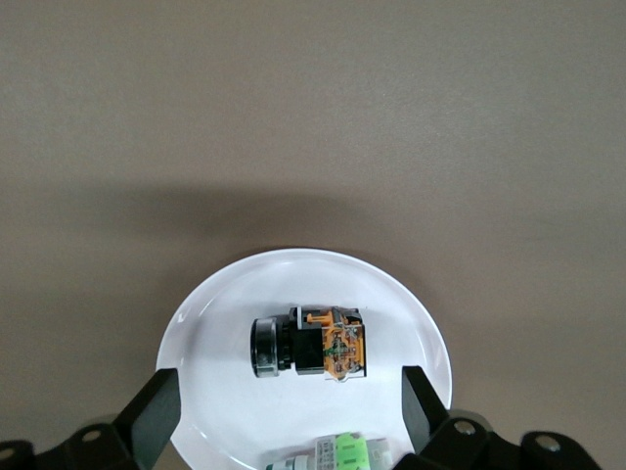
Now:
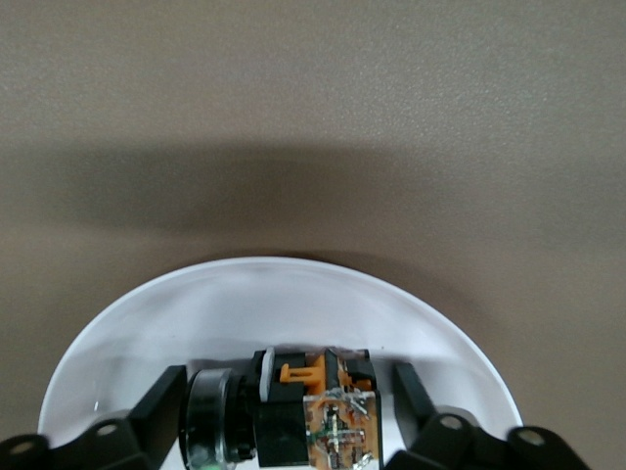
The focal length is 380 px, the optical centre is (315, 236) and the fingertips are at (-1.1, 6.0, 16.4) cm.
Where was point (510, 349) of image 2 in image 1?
[443, 309]
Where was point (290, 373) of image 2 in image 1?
[312, 318]
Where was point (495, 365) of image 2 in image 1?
[433, 318]
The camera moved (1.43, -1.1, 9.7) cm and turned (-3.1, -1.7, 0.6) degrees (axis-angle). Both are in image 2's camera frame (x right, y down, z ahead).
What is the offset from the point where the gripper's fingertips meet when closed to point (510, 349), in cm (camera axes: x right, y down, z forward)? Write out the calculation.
Match in image 1: (443, 309)
Lens distortion: small
Without the rotation = (443, 309) rotated by (3.1, 1.7, -0.6) degrees = (455, 287)
Parallax in y = 287 - 349 = -62 px
Pixels from centre = 287 - 236 = 51 px
Depth = (focal length × move down - pixels from centre × move ahead) / parallax = (380 × (-1.1) - 51 × 9.7) / (-62) = (-418 - 494.7) / (-62) = -912.7 / (-62) = 14.7 cm
Right of the camera = (x - centre x) × depth / focal length = (510 - 315) × 14.7 / 380 = 7.5 cm
Down from the camera = (y - centre y) × depth / focal length = (349 - 236) × 14.7 / 380 = 4.4 cm
Offset = (right, down, depth) - fingertips = (7.5, 4.4, 14.7) - (-1.1, 6.0, 16.4) = (8.6, -1.6, -1.7) cm
Between the fingers? no
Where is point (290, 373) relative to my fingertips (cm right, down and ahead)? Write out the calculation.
Match in image 1: (312, 318)
Lens distortion: small
Without the rotation = (312, 318) rotated by (3.1, 1.7, -0.6) degrees = (324, 297)
Parallax in y = 297 - 373 = -76 px
Pixels from centre = 297 - 236 = 61 px
Depth = (focal length × move down - pixels from centre × move ahead) / parallax = (380 × (-1.1) - 61 × 9.7) / (-76) = (-418 - 591.7) / (-76) = -1009.7 / (-76) = 13.3 cm
Right of the camera = (x - centre x) × depth / focal length = (290 - 315) × 13.3 / 380 = -0.9 cm
Down from the camera = (y - centre y) × depth / focal length = (373 - 236) × 13.3 / 380 = 4.8 cm
Offset = (right, down, depth) - fingertips = (-0.9, 4.8, 13.3) - (-1.1, 6.0, 16.4) = (0.2, -1.2, -3.1) cm
Between the fingers? maybe
